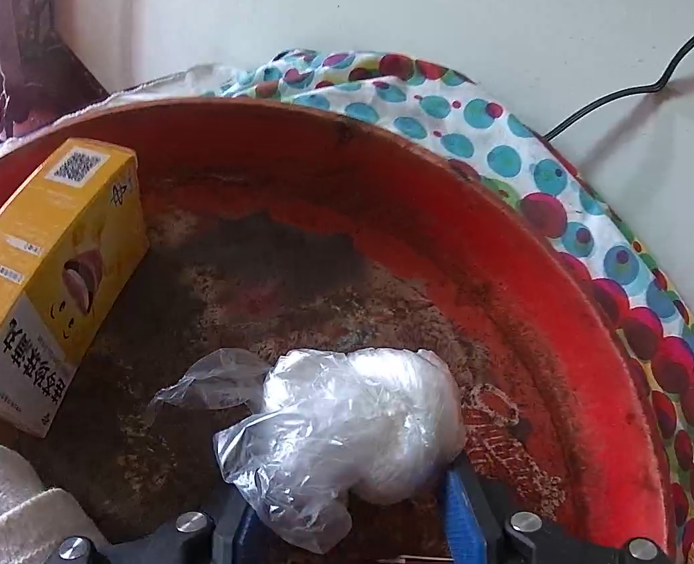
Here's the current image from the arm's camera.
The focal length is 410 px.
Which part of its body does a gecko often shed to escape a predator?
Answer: Its tail.
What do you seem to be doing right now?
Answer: I seem to be picking up or putting down a clear plastic bundle in a round container.
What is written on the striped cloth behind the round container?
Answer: The cloth is dotted, not striped.
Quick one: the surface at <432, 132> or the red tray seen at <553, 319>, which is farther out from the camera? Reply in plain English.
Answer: Measured from the camera, the farther of the red tray seen at <553, 319> and the surface at <432, 132> is the surface at <432, 132>.
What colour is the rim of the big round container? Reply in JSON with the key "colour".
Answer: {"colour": "red"}
